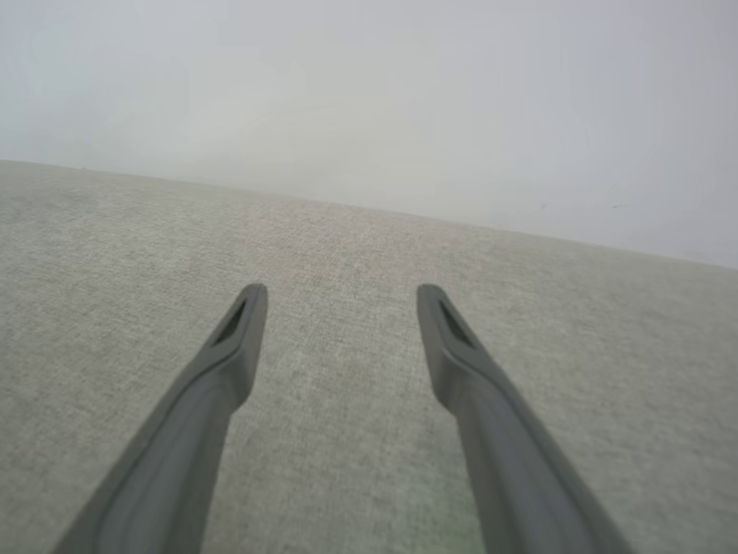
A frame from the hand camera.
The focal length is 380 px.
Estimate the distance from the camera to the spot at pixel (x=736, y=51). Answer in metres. 0.323 meters.
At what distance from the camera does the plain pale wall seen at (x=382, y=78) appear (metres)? 0.397 meters.
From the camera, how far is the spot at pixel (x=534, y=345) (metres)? 0.157 meters.
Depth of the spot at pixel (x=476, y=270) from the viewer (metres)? 0.209 meters.
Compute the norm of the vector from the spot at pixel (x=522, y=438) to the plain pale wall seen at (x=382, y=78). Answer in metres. 0.409 meters.
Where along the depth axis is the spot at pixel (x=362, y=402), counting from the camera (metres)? 0.124 meters.
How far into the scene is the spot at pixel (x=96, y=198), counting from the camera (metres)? 0.265 meters.
